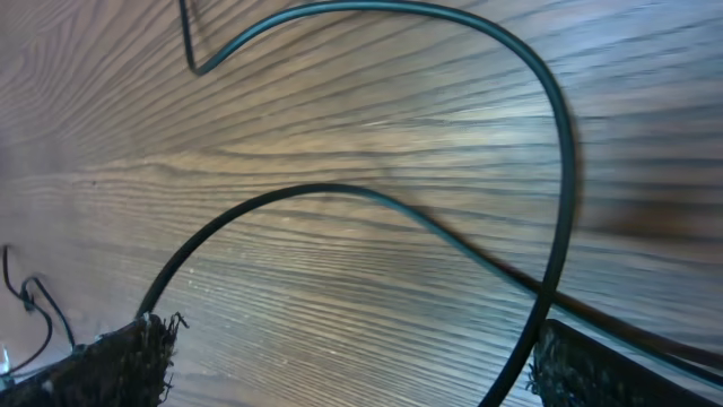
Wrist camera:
- How much distance lies between the surface at 491,26 and the surface at 226,61, point to point? A rough figure will do. Use a full sentence.
- The surface at 491,26 and the surface at 226,61 are 6 inches apart.
- In this image, is the surface at 148,205 over 20 inches away from the camera?
- No.
- How long would a straight line from the surface at 351,377 to the surface at 37,115 be? A rough figure will do. Reply in plain English.
- Straight-line distance, the surface at 351,377 to the surface at 37,115: 16 inches.
- For this image, determine the depth of the surface at 208,126. A rough figure will do. Use a full sentence.
- Looking through the camera, the surface at 208,126 is about 9 inches away.
